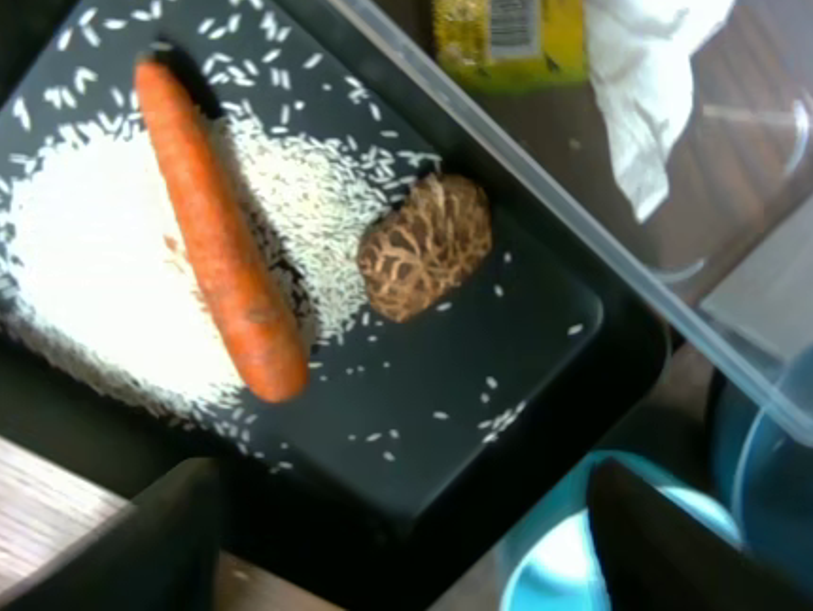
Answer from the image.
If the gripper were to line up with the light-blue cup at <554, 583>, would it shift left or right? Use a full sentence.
The lateral correction needed for the light-blue cup at <554, 583> is to the right.

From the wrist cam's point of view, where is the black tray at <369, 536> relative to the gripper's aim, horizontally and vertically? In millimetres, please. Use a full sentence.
Pointing the fingers straight at the black tray calls for a shift of 17 mm to the left and 183 mm down.

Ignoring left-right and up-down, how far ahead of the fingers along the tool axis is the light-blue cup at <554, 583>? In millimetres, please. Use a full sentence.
The approach depth from the fingertips to the light-blue cup at <554, 583> is about 157 mm.

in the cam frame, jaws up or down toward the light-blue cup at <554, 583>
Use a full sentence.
Aiming the end effector at the light-blue cup at <554, 583> requires, in the camera image, a move down.

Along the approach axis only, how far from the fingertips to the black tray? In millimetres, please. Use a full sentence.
For the fingertips to be even with the black tray, the arm must advance 147 mm.

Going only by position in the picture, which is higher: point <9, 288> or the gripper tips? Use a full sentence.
In the picture, point <9, 288> appears higher than the gripper tips.

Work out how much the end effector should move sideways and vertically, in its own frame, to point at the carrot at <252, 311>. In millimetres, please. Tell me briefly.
It's 56 mm to the left and 42 mm down.

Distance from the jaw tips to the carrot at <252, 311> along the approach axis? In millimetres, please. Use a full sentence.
Moving straight along its axis, the tool tip reaches the level of the carrot after 128 mm.

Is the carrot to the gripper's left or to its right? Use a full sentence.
For alignment with the carrot, the direction of travel is left.

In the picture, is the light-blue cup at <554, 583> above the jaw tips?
No.

